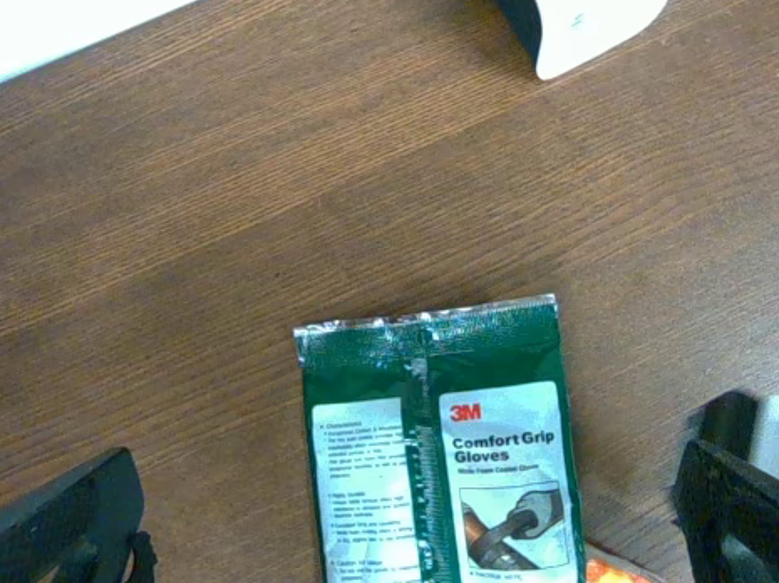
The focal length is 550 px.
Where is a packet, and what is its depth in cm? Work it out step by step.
Position in the image: (434, 387)
Endpoints: (311, 467), (569, 438)
Size in pixels = √((569 − 311)² + (467 − 438)²) = 260 px
Actual size ≈ 13.5 cm
Distance = focal length × actual size / size in pixels = 550 × 13.5 / 260 = 28.6 cm
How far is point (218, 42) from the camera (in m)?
0.336
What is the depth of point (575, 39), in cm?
30.0
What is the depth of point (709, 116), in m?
0.329
